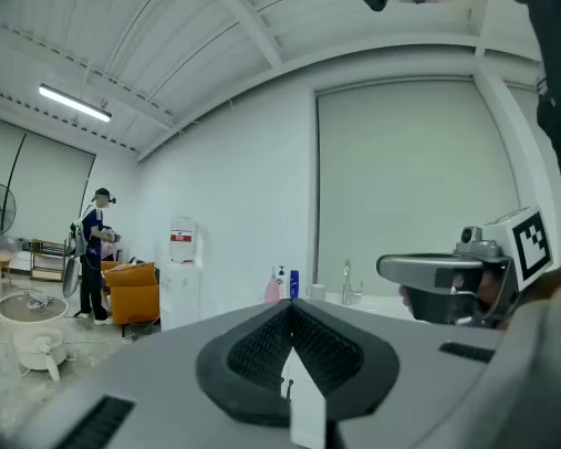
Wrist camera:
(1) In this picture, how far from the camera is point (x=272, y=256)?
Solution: 1151 mm
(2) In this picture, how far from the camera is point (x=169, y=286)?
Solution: 1245 mm
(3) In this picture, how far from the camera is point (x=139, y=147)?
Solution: 2850 mm
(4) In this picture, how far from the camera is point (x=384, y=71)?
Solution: 922 mm
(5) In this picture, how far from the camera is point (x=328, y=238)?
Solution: 1148 mm
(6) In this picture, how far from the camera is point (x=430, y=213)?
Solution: 829 mm
